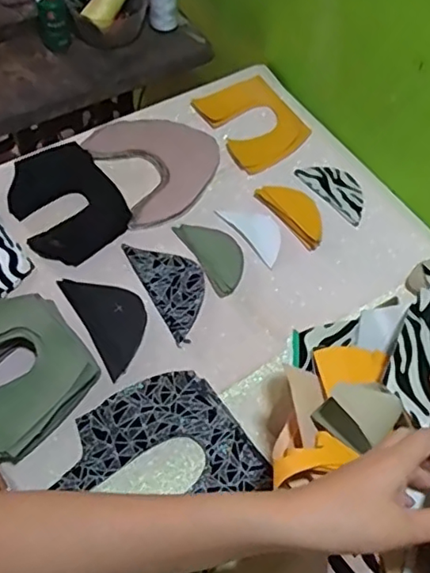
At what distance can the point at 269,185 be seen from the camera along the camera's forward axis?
30.73 inches

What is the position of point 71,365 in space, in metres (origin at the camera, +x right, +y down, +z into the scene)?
(-0.148, 0.081, 0.599)

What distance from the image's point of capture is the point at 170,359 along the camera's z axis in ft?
2.13

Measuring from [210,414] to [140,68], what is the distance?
580 millimetres

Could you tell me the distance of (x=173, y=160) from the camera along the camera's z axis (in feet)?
2.65

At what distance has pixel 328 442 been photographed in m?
0.46

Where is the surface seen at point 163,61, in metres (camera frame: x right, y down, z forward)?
(-0.081, -0.352, 0.943)

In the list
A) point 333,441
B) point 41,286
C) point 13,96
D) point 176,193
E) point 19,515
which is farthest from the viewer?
point 13,96

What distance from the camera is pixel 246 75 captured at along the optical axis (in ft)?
2.92

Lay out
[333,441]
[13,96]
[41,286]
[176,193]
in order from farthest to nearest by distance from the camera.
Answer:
[13,96], [176,193], [41,286], [333,441]

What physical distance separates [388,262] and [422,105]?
188 mm

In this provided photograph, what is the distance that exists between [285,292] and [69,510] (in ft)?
1.38

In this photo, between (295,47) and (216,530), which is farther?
(295,47)

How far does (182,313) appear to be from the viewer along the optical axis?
2.230ft

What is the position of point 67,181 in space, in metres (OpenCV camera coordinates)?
(-0.189, -0.134, 0.762)

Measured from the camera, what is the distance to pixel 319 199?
2.586ft

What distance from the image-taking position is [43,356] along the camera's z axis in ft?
1.99

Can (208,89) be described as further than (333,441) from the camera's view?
Yes

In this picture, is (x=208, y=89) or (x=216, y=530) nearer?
(x=216, y=530)

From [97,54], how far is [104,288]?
1.395 ft

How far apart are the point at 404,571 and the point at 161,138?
0.62 m

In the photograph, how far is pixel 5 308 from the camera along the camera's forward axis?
2.099 feet

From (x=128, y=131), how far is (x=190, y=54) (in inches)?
8.85
